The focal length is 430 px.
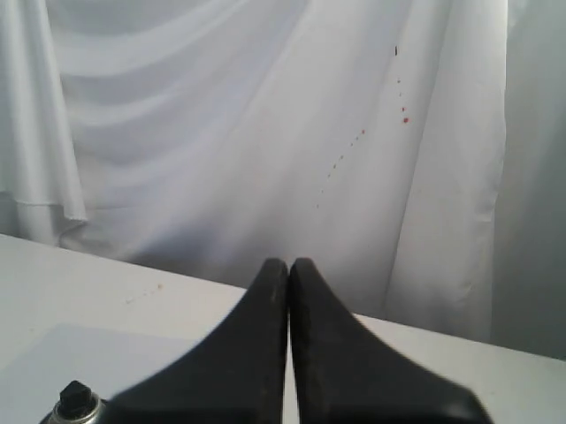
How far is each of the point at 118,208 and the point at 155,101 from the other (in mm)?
277

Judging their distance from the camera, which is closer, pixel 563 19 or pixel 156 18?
pixel 563 19

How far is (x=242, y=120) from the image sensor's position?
2.901 feet

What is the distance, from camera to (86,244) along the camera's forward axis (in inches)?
42.35

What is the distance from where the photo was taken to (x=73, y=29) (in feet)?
3.034

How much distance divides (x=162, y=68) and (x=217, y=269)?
456mm

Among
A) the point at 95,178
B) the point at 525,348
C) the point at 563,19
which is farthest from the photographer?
the point at 95,178

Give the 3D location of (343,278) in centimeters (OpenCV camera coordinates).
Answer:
(12.9, 18.1, 91.5)

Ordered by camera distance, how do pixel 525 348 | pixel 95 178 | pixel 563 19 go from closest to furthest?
pixel 563 19 → pixel 525 348 → pixel 95 178

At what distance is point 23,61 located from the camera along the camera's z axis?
899 millimetres

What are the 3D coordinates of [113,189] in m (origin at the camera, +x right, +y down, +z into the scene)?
(-0.392, -0.007, 1.020)

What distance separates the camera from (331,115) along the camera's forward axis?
0.840 m

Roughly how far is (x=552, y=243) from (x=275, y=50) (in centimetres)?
61.9

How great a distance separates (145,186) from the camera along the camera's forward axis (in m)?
0.995

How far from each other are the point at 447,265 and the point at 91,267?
701mm

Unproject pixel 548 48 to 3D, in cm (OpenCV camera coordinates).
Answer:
(43.9, -23.8, 72.5)

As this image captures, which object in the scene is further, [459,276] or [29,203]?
[29,203]

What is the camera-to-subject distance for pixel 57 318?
28.01 inches

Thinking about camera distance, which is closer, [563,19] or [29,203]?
[563,19]

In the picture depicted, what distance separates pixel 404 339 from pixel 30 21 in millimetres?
936

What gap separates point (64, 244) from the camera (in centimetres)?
107.5

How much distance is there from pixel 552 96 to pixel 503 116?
3.80 inches

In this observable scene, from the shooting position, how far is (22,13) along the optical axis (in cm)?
87.8
